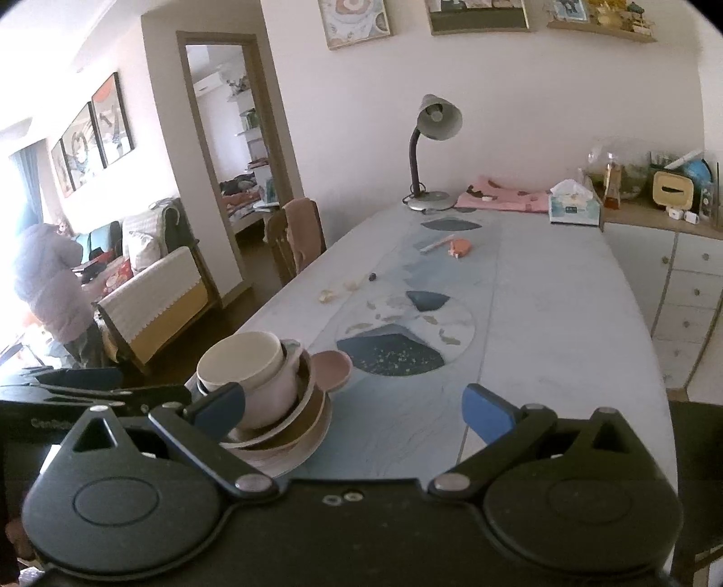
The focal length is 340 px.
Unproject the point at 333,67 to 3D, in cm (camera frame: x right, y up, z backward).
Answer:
(-8.7, 103.2, -117.7)

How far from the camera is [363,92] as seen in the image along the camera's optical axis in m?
1.203

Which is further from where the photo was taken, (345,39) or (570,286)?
(345,39)

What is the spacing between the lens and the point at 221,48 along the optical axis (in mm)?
2346

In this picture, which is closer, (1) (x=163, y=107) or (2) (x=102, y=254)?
(1) (x=163, y=107)

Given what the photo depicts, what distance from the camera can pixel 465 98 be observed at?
3.478 ft

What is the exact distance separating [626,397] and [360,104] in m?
1.376

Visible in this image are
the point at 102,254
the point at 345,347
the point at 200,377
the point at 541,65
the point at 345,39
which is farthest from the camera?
the point at 102,254

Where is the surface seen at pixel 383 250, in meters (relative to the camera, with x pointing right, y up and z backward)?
(0.080, 0.153, -0.900)

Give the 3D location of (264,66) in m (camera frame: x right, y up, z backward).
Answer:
(-0.809, 2.169, -2.380)

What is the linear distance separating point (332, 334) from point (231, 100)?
11.533ft

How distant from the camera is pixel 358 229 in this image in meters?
1.083

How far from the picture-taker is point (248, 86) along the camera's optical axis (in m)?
2.702

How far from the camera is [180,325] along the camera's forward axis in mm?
1983

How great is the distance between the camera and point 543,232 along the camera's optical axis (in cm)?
82.7

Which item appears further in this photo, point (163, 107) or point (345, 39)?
point (163, 107)

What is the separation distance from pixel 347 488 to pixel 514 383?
438mm

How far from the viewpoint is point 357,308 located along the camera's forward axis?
67.4 cm

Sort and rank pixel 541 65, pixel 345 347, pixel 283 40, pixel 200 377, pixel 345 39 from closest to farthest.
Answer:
1. pixel 200 377
2. pixel 345 347
3. pixel 541 65
4. pixel 345 39
5. pixel 283 40

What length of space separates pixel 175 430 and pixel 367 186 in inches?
58.77

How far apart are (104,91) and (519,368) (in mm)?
3072

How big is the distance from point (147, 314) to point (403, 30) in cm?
198.7

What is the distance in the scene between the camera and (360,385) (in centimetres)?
48.9
